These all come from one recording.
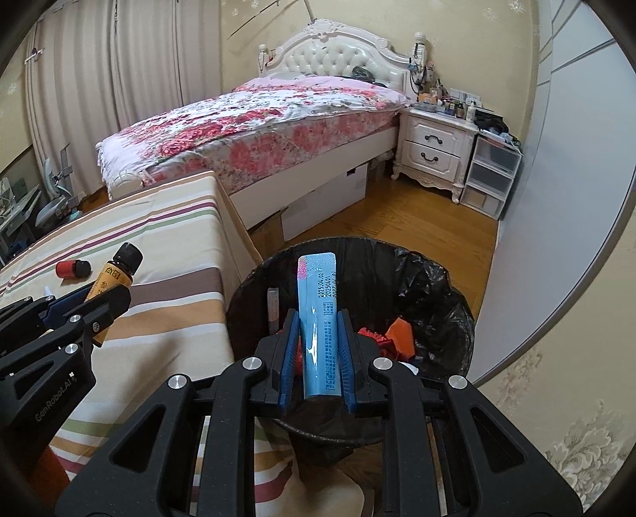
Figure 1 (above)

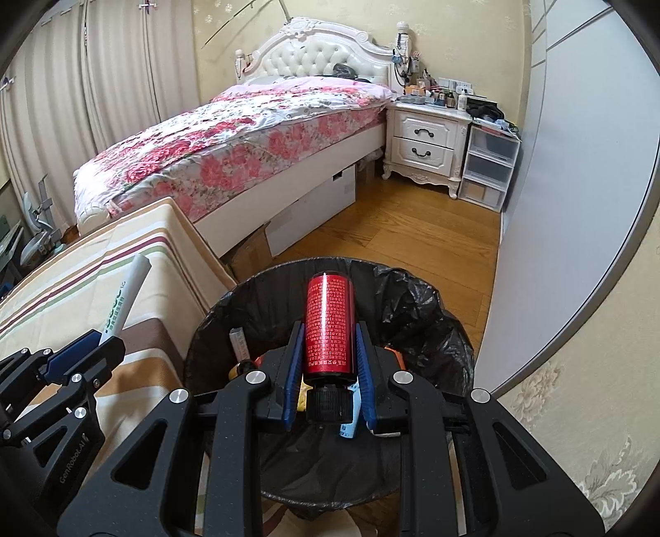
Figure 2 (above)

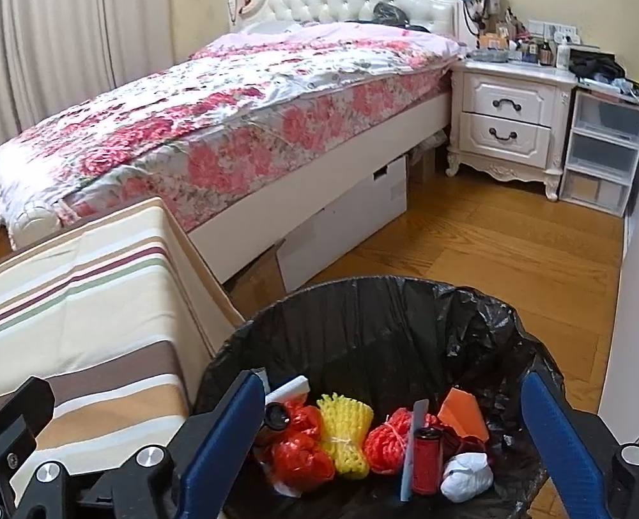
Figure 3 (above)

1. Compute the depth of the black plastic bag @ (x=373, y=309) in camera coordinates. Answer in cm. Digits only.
36.7
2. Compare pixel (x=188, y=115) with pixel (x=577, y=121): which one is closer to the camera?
pixel (x=188, y=115)
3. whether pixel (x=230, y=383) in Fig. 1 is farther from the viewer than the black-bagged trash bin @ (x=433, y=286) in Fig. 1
No.
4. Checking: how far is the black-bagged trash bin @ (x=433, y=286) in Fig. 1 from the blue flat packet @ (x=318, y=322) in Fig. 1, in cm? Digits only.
21.5
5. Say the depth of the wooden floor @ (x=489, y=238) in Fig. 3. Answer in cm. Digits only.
134.1
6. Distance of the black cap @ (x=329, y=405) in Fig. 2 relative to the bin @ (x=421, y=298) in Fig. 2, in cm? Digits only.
18.4
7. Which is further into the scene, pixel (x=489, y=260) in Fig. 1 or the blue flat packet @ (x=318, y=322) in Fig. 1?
pixel (x=489, y=260) in Fig. 1
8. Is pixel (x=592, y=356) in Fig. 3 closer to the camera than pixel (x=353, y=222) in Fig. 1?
Yes.
